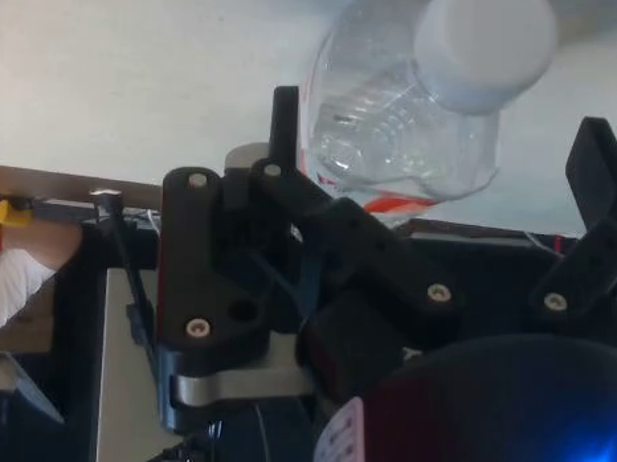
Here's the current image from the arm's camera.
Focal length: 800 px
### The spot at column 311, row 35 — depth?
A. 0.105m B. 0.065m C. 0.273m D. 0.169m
C

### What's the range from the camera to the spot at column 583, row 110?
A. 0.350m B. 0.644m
A

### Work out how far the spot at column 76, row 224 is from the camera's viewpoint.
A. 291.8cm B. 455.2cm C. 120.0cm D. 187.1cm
D

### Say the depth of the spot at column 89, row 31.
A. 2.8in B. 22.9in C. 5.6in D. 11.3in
D

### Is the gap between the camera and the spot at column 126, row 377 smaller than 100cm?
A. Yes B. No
B

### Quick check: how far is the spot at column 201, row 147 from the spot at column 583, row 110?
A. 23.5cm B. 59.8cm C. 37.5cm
A

